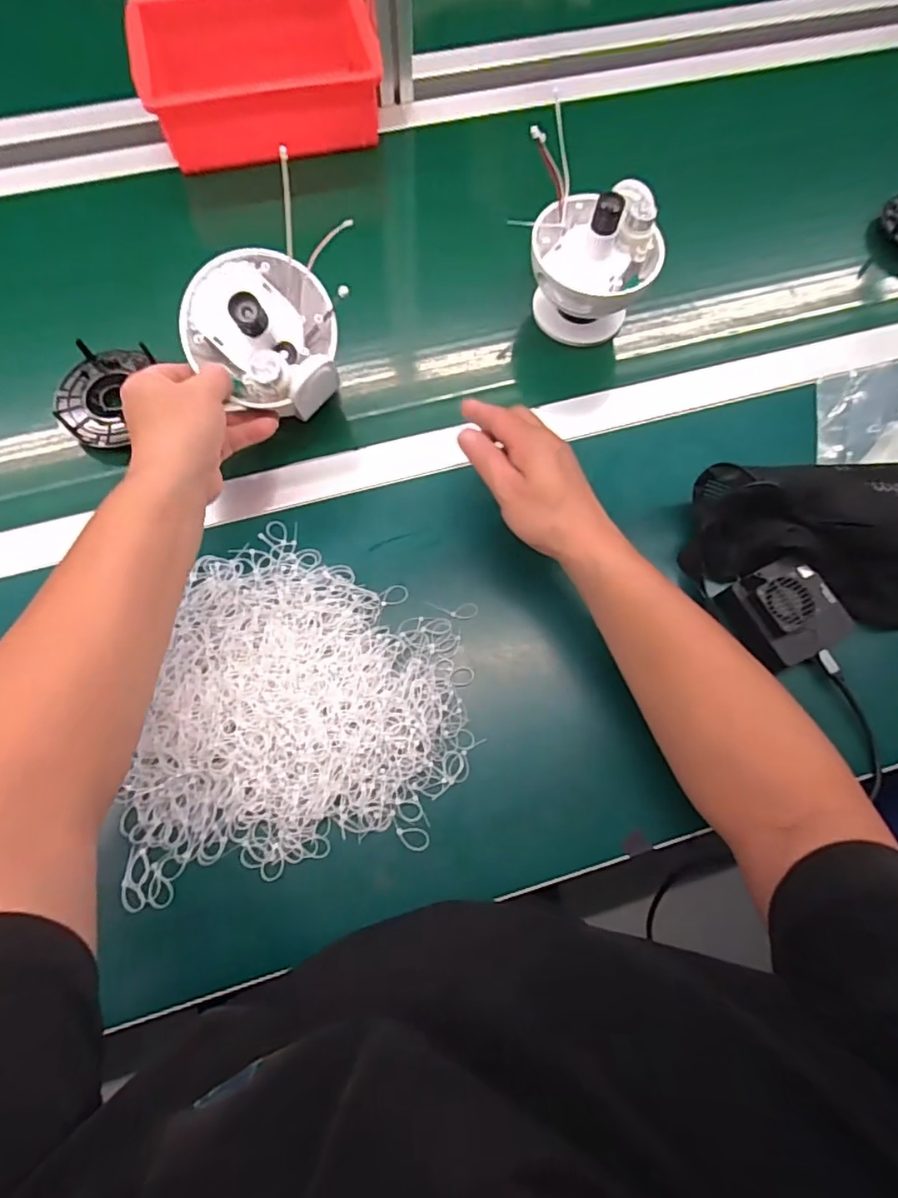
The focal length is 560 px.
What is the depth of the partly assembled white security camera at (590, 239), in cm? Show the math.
Opposite edges: (558, 102), (558, 342)
True size ≈ 22.4 cm
Size in pixels = 342 − 102 = 240 px
Depth = focal length × true size / size in pixels = 560 × 22.4 / 240 = 52.3 cm
